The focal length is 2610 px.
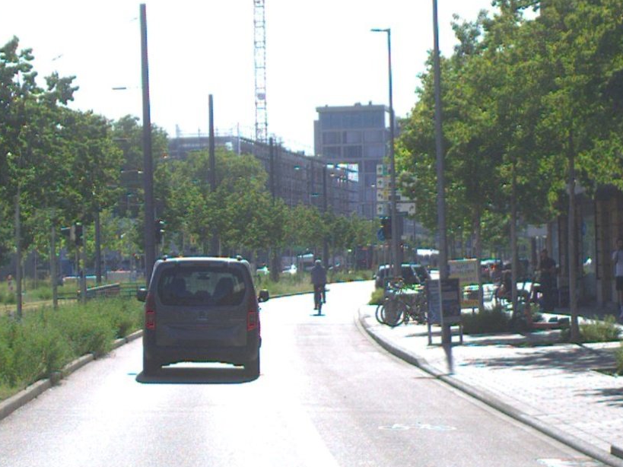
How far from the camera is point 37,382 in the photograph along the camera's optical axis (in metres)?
32.4

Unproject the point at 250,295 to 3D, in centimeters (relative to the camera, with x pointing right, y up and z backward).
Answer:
(-90, -91, -3867)

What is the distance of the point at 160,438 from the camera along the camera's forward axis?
23891 millimetres

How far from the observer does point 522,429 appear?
85.0ft

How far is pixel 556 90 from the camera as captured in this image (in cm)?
4600

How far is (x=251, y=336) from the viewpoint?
38.6 metres

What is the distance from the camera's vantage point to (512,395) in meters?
31.5

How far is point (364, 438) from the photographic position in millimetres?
24279

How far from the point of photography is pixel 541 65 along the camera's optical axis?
4713 centimetres

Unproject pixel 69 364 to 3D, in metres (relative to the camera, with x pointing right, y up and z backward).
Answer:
(-3.32, -1.78, -35.64)

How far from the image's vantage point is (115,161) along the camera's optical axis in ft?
188
